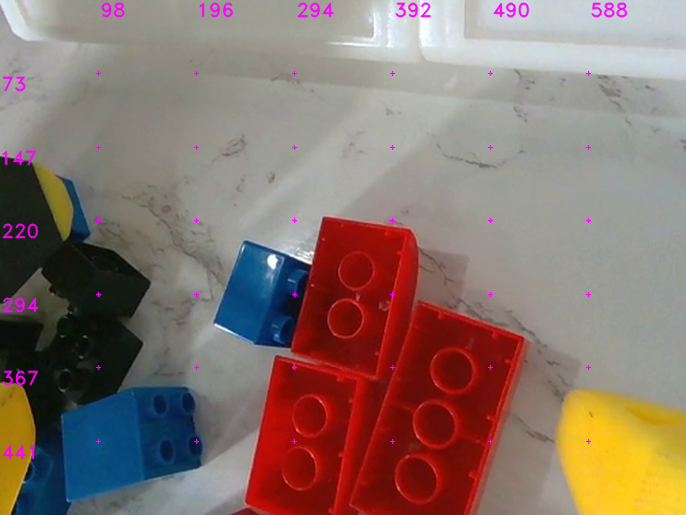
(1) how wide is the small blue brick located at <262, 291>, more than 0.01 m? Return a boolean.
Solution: True
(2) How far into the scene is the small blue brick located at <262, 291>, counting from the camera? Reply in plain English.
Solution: 0.178 m from the camera.
